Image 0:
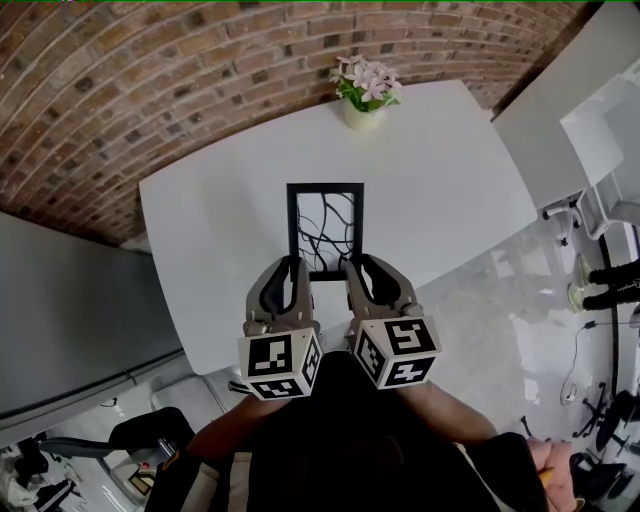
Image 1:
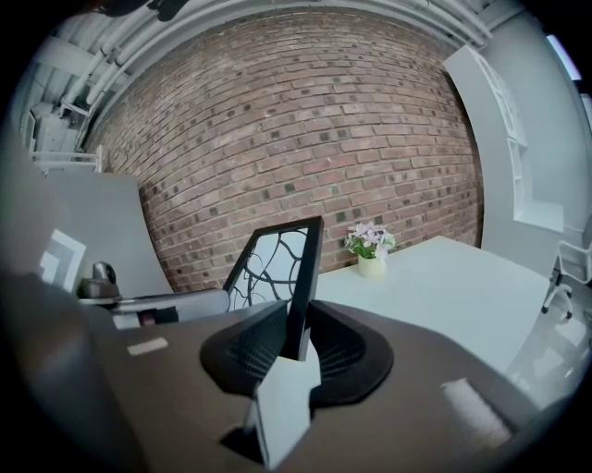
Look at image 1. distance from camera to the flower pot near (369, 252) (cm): 46.9
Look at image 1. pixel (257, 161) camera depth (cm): 52.4
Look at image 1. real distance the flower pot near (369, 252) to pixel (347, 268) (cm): 15.4
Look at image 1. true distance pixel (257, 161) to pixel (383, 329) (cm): 61.9
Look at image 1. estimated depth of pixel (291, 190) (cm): 55.4
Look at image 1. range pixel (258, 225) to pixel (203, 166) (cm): 37.2
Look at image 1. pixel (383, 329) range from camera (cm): 6.1
